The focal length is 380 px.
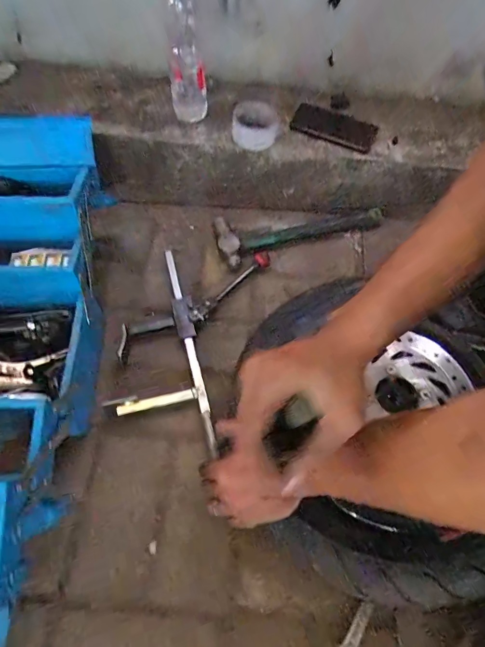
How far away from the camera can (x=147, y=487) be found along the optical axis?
0.53 metres

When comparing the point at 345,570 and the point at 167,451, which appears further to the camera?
the point at 167,451

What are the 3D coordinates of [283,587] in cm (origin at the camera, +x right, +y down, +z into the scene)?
(5.2, 33.5, 48.0)

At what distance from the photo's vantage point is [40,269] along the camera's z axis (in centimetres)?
52.6

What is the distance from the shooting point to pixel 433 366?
54.3cm

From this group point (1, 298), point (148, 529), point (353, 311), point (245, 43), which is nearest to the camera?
point (353, 311)

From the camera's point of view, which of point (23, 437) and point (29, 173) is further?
point (29, 173)

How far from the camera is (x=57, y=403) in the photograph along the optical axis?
496mm

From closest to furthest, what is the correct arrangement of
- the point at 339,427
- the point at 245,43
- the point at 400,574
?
the point at 339,427 → the point at 400,574 → the point at 245,43

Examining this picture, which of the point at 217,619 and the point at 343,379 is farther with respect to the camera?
the point at 217,619

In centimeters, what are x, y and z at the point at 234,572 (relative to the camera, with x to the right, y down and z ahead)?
(-1.1, 32.2, 49.0)

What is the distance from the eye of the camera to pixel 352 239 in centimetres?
76.3

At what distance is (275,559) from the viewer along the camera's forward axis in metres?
0.49

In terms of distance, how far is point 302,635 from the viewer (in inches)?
18.15

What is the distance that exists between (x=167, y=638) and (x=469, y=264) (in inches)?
21.20

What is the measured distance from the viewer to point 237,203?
29.36 inches

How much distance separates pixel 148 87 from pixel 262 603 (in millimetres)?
862

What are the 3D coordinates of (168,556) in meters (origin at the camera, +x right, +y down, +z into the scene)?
(-0.098, 0.308, 0.501)

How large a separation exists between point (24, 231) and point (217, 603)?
23.06 inches

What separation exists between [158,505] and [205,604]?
133 millimetres

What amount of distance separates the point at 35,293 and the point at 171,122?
0.40m

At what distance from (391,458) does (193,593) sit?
36.7 centimetres

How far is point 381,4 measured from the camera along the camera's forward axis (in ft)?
2.16
